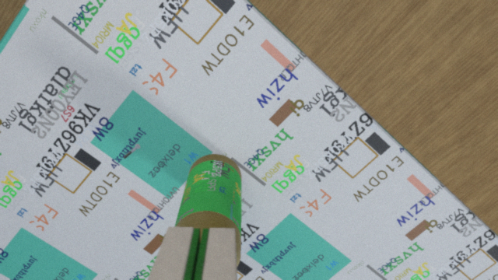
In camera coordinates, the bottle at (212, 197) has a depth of 34 cm.
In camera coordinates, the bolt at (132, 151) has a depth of 42 cm.
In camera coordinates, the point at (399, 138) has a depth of 145 cm.
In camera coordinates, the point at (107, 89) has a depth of 39 cm.
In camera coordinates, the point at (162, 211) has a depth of 45 cm.
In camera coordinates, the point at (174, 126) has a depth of 41 cm.
